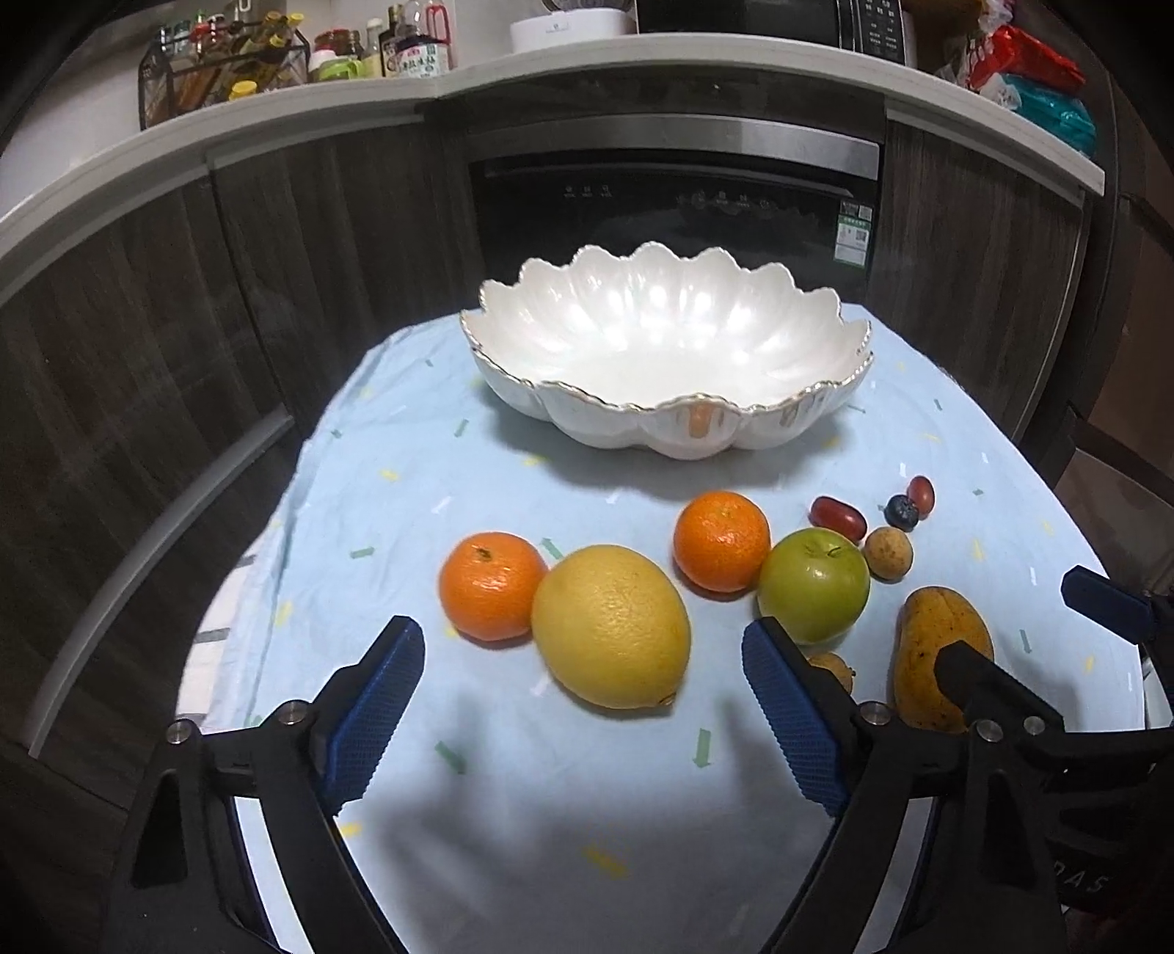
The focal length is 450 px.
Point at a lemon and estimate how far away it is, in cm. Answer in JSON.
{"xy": [609, 624], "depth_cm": 13.7}
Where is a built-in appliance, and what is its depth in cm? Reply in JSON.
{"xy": [764, 190], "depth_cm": 43.4}
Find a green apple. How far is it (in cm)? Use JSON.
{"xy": [813, 581], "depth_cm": 14.9}
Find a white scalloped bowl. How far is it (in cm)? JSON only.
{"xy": [690, 359], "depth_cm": 34.4}
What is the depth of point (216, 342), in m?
0.35
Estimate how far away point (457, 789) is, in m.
0.14
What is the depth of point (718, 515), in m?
0.19
